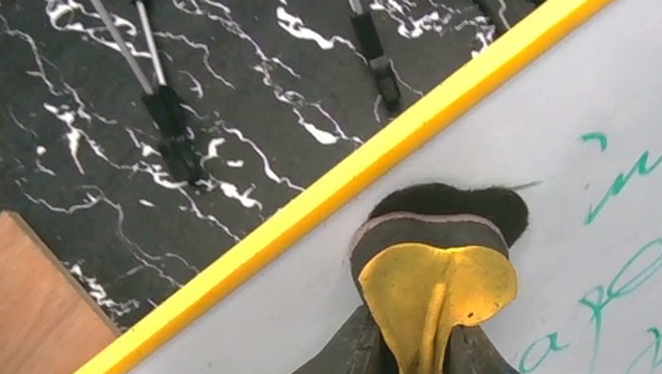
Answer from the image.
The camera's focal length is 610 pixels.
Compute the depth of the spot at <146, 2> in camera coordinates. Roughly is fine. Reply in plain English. In camera coordinates, the spot at <146, 2> has a depth of 50 cm.
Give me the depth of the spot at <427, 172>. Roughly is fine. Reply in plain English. The spot at <427, 172> is at a depth of 14 cm.
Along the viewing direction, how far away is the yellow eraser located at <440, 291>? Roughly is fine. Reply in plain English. Along the camera's viewing axis, the yellow eraser located at <440, 291> is 12 cm out.
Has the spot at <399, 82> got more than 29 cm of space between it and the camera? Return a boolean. True
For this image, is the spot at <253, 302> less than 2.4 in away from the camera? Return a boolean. False
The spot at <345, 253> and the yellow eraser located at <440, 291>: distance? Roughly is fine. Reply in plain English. A string stretched from the spot at <345, 253> to the yellow eraser located at <440, 291> would measure 3 cm.
